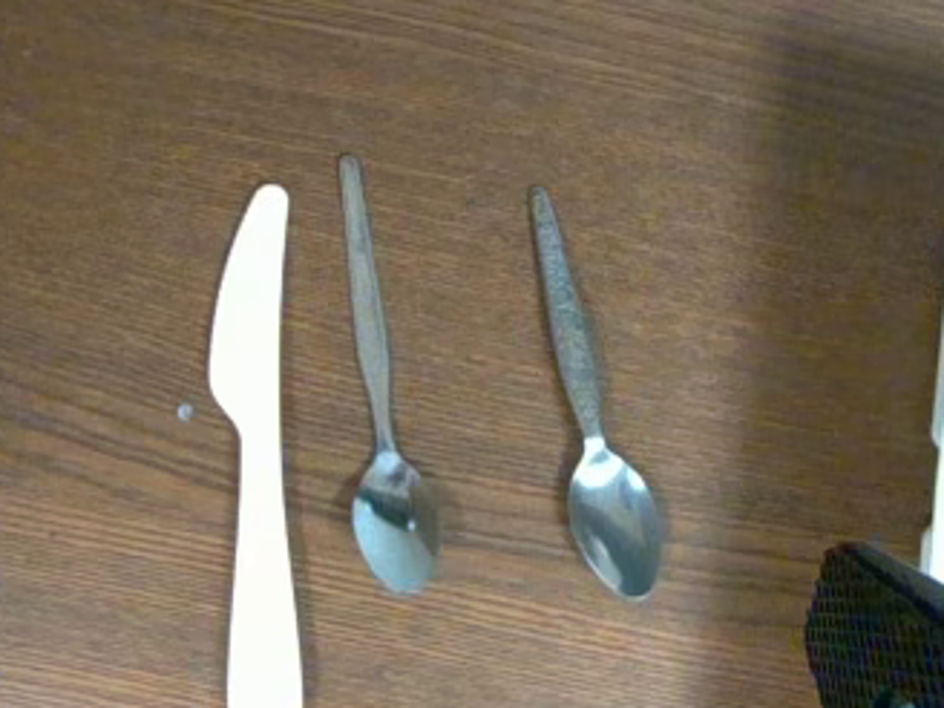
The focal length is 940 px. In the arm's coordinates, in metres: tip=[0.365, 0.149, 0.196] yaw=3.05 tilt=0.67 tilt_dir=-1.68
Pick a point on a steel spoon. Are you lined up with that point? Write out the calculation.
Steel spoon: at (395, 510)
Where the gripper would land if lowered straight down: (359, 513)
Gap right in the picture ~ 0.012 m
Gap up in the picture ~ 0.001 m
Picture right, in the arm's axes = (cos(yaw), sin(yaw)) = (cos(3.05), sin(3.05)) = (-0.996, 0.091)
Picture up, in the arm's axes = (-sin(yaw), cos(yaw)) = (-0.091, -0.996)
Move = gap right * picture right + gap up * picture up = 0.012 * (-0.996, 0.091) + 0.001 * (-0.091, -0.996) = (-0.012, 0.000) m
Target = tip + move = (0.365, 0.149) + (-0.012, 0.000) = (0.353, 0.149) m
Length of the move = sqrt((-0.012)**2 + 0.000**2) = 0.012 m
Lined up (within 0.02 m)? 0.012 < 0.02, so yes
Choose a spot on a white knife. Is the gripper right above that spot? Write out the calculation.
White knife: at (248, 306)
Where the gripper would land if lowered straight down: (359, 513)
Gap right in the picture ~ -0.037 m
Gap up in the picture ~ 0.066 m
Picture right, in the arm's axes = (cos(yaw), sin(yaw)) = (cos(3.05), sin(3.05)) = (-0.996, 0.091)
Picture up, in the arm's axes = (-sin(yaw), cos(yaw)) = (-0.091, -0.996)
Move = gap right * picture right + gap up * picture up = -0.037 * (-0.996, 0.091) + 0.066 * (-0.091, -0.996) = (0.031, -0.069) m
Target = tip + move = (0.365, 0.149) + (0.031, -0.069) = (0.396, 0.080) m
Length of the move = sqrt(0.031**2 + (-0.069)**2) = 0.076 m
Lined up (within 0.02 m)? 0.076 >= 0.02, so no
